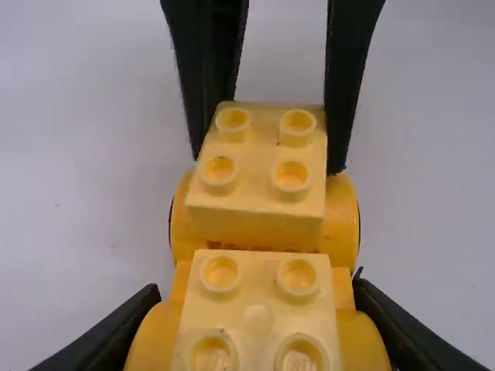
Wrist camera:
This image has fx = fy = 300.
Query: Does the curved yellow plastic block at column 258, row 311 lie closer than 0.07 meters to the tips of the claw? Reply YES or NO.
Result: YES.
